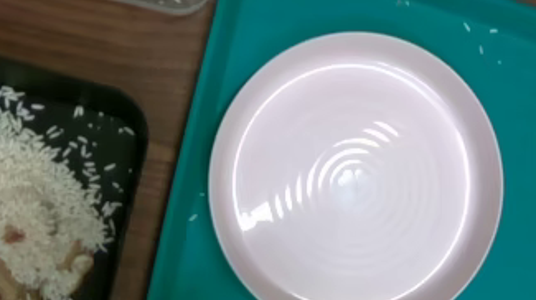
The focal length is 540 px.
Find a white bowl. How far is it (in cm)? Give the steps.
Location: (358, 168)
Opposite edges: (210, 185), (502, 185)
Apparent span = 502 − 210 = 292 px
Actual span ≈ 18.9 cm
Depth = focal length × actual span / apparent span = 540 × 18.9 / 292 = 35.0 cm
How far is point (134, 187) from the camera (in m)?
0.32
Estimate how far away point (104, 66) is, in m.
0.32
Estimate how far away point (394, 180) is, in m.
0.35
